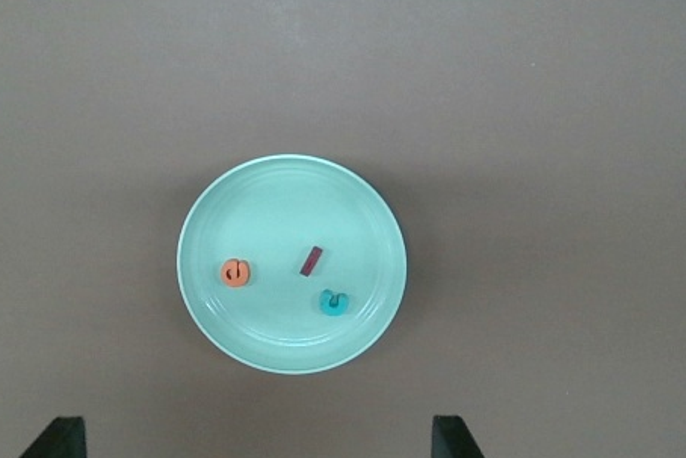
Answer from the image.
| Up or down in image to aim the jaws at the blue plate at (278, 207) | up |
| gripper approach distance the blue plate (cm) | 35.3 |
